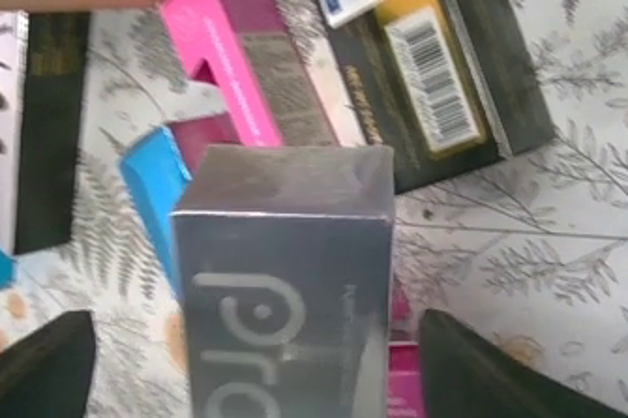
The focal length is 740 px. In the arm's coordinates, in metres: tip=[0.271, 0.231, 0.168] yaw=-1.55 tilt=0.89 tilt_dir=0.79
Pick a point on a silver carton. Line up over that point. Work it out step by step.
Silver carton: at (284, 233)
Where the gripper would land: (254, 328)
Error right in the picture ≈ 0.007 m
Error up in the picture ≈ 0.022 m
Picture right, in the arm's axes = (cos(yaw), sin(yaw)) = (cos(-1.55), sin(-1.55)) = (0.021, -1.000)
Picture up, in the arm's axes = (-sin(yaw), cos(yaw)) = (1.000, 0.021)
Move = error right * picture right + error up * picture up = 0.007 * (0.021, -1.000) + 0.022 * (1.000, 0.021) = (0.022, -0.007) m
Target = tip + move = (0.271, 0.231) + (0.022, -0.007) = (0.293, 0.224) m
Distance to move = sqrt(0.022^2 + (-0.007)^2) = 0.023 m
Lined up before the move (within 0.02 m)? 0.023 >= 0.02, so no
